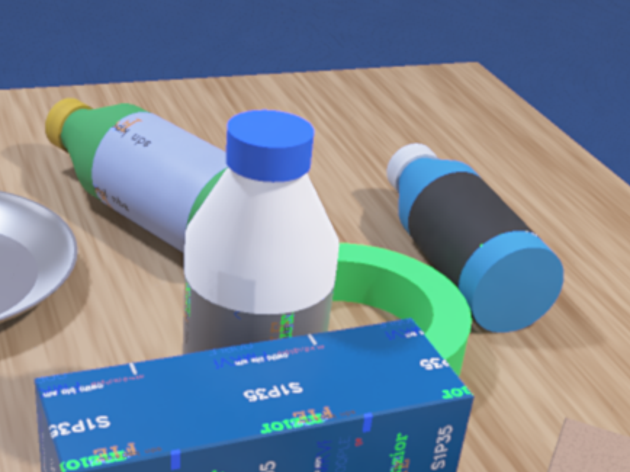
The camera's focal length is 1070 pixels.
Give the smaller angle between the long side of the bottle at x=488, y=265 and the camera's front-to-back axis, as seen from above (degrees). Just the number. 22
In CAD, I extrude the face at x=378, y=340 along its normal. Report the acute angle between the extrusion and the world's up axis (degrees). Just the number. 0
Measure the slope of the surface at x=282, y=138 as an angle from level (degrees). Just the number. 0
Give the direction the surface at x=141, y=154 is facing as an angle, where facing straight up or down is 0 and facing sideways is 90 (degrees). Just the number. 41
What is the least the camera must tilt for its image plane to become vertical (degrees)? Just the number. 30
